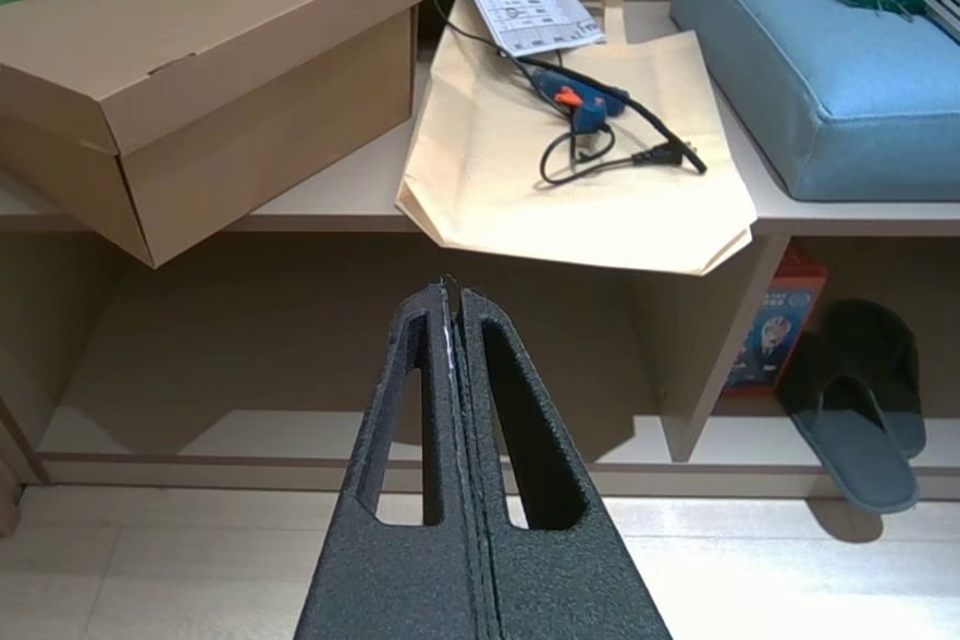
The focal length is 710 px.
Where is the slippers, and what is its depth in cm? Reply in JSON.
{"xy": [859, 429], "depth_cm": 85.6}
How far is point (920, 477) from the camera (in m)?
0.857
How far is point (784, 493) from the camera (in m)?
0.890
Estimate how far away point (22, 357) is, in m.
0.861
